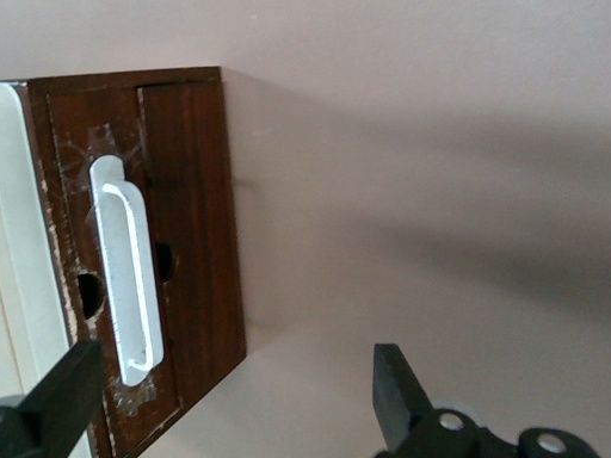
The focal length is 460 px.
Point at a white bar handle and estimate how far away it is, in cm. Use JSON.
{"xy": [119, 204], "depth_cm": 37.3}
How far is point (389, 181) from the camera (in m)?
0.406
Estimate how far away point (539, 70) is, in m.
0.322
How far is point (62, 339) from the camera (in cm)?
36.5
